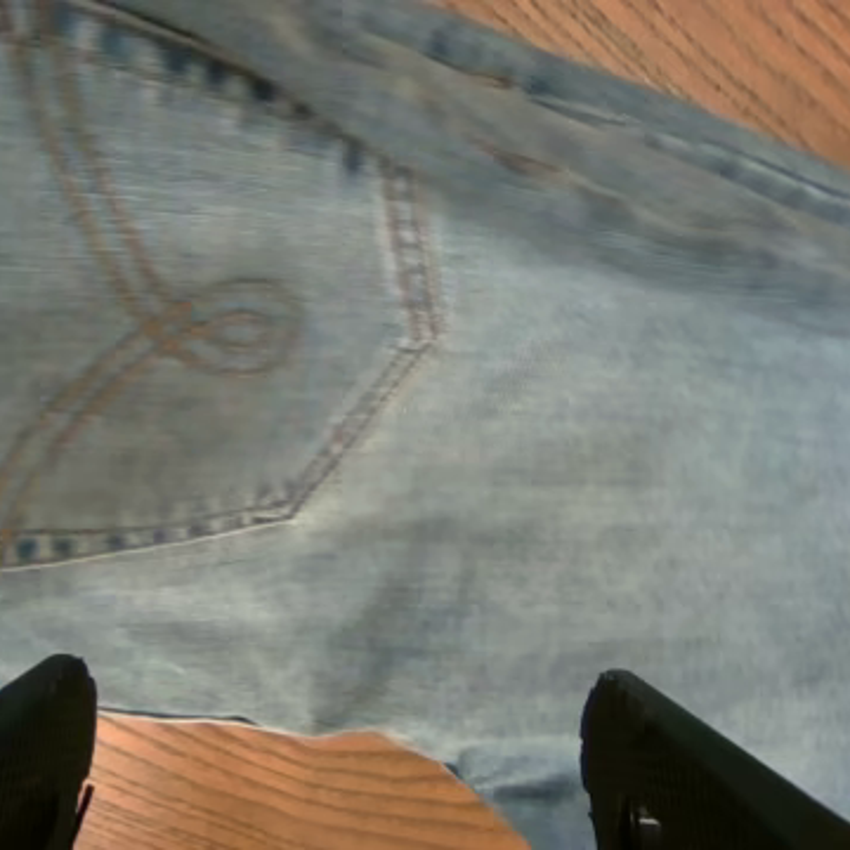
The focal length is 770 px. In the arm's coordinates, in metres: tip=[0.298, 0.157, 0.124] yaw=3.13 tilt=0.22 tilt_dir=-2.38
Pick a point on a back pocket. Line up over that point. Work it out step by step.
Back pocket: pixel (114, 310)
Spot straight below the gripper: (268, 405)
Offset right in the picture ≈ -0.041 m
Offset up in the picture ≈ 0.028 m
Picture right, in the arm's axes = (cos(yaw), sin(yaw)) = (cos(3.13), sin(3.13)) = (-1.000, 0.012)
Picture up, in the arm's axes = (-sin(yaw), cos(yaw)) = (-0.012, -1.000)
Move = offset right · picture right + offset up · picture up = -0.041 · (-1.000, 0.012) + 0.028 · (-0.012, -1.000) = (0.041, -0.028) m
Goal = tip + move = (0.298, 0.157) + (0.041, -0.028) = (0.339, 0.129) m
Distance to move = √(0.041² + (-0.028)²) = 0.050 m
Already lined up (within 0.02 m)? 0.050 ≥ 0.02, so no
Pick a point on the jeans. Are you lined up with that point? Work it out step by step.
Jeans: pixel (256, 350)
Spot straight below the gripper: (268, 405)
Offset right in the picture ≈ -0.003 m
Offset up in the picture ≈ 0.016 m
Picture right, in the arm's axes = (cos(yaw), sin(yaw)) = (cos(3.13), sin(3.13)) = (-1.000, 0.012)
Picture up, in the arm's axes = (-sin(yaw), cos(yaw)) = (-0.012, -1.000)
Move = offset right · picture right + offset up · picture up = -0.003 · (-1.000, 0.012) + 0.016 · (-0.012, -1.000) = (0.003, -0.016) m
Goal = tip + move = (0.298, 0.157) + (0.003, -0.016) = (0.301, 0.141) m
Distance to move = √(0.003² + (-0.016)²) = 0.016 m
Lined up (within 0.02 m)? 0.016 < 0.02, so yes
